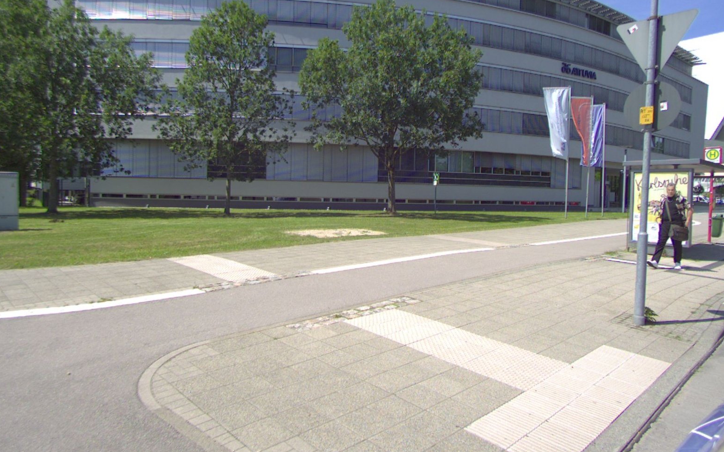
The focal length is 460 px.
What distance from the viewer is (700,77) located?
69049mm

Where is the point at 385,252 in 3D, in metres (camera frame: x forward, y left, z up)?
(10.25, -0.52, -0.57)

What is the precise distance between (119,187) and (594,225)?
29957 mm

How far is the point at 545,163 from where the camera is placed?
4108cm

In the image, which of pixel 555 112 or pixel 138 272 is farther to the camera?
pixel 555 112

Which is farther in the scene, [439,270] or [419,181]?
[419,181]

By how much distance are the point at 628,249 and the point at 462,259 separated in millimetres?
5651

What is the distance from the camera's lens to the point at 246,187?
33.0 meters

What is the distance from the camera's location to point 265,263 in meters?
8.46

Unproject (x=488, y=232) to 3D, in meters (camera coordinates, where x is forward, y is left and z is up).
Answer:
(16.03, -4.27, -0.21)

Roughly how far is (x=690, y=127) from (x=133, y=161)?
202 feet

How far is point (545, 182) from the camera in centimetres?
4122

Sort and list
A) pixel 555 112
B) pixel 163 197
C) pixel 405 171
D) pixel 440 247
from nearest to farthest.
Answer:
pixel 440 247
pixel 555 112
pixel 163 197
pixel 405 171

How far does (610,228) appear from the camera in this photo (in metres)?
19.6

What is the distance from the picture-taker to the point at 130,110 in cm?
2213

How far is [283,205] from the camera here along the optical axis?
33.4m

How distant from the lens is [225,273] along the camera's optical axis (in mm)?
7393

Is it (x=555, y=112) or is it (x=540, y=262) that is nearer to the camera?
(x=540, y=262)

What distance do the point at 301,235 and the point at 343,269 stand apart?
476 cm

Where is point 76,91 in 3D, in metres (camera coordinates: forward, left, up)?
(21.14, 13.67, 6.19)

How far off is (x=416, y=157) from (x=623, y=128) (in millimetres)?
23637

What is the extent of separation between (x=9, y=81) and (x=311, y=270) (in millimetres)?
20079

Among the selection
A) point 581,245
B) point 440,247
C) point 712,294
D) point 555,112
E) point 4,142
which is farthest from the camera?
point 555,112
